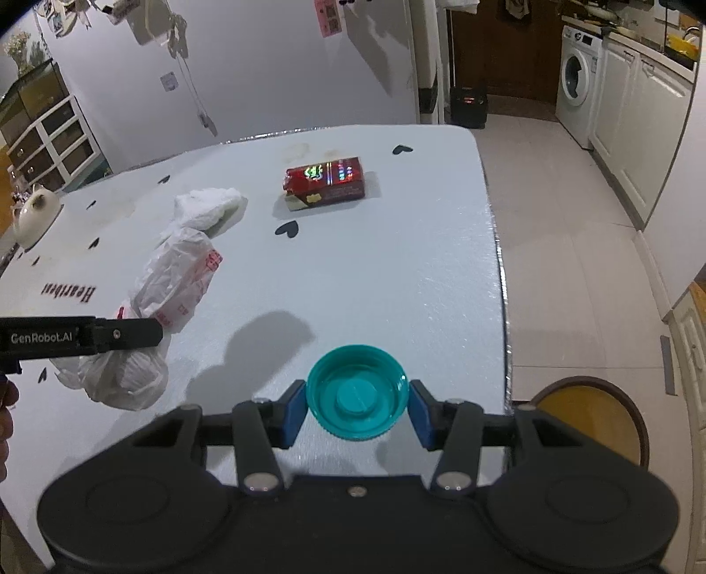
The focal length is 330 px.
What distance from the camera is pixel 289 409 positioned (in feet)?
0.348

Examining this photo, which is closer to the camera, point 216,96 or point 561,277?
point 216,96

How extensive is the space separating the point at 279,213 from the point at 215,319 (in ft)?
0.476

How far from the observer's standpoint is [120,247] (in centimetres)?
39.3

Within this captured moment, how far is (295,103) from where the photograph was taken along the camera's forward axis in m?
0.704

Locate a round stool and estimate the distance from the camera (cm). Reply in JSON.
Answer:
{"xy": [589, 417], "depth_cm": 45.9}

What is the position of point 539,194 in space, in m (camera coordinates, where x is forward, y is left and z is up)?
(1.429, -0.909, 0.562)

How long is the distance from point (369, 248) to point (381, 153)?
178 mm

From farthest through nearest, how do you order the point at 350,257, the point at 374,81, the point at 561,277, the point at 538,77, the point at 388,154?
the point at 538,77 > the point at 561,277 > the point at 374,81 > the point at 388,154 > the point at 350,257

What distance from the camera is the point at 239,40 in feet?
1.837

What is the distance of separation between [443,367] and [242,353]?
0.515ft

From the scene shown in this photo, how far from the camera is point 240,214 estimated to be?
14.57 inches

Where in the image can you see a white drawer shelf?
[49,137]

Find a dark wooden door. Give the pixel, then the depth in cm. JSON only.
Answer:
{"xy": [499, 49], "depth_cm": 185.9}

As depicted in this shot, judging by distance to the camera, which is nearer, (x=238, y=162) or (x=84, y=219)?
(x=238, y=162)

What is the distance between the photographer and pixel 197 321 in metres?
0.281

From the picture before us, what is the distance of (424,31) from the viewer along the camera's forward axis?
0.534 meters

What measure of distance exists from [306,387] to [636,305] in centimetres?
143.3

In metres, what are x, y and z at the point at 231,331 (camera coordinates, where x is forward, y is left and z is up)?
(0.268, 0.111, -0.022)

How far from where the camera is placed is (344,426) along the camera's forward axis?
12.4cm

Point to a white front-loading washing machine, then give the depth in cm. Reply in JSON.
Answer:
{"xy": [578, 84], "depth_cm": 142.5}
